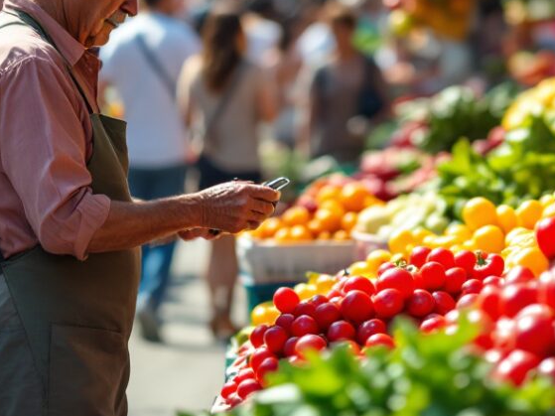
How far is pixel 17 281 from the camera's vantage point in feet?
10.8

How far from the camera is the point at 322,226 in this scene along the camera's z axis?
601 centimetres

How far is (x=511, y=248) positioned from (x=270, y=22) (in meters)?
10.0

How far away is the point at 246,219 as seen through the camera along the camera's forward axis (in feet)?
11.3

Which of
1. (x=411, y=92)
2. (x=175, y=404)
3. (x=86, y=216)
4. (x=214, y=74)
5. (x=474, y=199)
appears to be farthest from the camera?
(x=411, y=92)

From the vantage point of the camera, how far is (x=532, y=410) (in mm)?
2384

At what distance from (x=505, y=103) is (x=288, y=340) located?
190 inches

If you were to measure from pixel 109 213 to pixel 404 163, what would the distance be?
14.1 feet

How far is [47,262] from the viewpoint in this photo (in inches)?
131

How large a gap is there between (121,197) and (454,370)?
1338 mm

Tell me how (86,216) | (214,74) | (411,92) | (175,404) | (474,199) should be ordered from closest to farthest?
(86,216), (474,199), (175,404), (214,74), (411,92)

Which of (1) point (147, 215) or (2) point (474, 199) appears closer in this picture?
(1) point (147, 215)

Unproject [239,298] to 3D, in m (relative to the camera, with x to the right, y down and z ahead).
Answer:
(-0.30, 0.73, 10.85)

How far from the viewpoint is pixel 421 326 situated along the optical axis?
335 cm

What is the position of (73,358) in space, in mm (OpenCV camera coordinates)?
(-499, 370, 3327)

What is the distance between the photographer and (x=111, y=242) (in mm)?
3248

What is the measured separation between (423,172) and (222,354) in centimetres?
217

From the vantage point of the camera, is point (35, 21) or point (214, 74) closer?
point (35, 21)

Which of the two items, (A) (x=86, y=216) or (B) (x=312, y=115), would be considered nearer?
(A) (x=86, y=216)

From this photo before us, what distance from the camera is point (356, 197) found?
636 cm

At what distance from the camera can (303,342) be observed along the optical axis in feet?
11.2

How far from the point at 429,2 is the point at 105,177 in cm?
613

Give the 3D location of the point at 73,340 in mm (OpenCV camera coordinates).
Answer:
(-501, 325, 3337)
